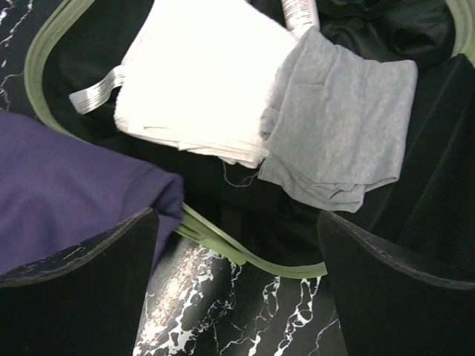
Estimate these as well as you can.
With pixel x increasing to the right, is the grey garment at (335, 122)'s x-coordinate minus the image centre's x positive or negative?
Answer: positive
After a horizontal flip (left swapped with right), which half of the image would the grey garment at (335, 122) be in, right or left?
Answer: left
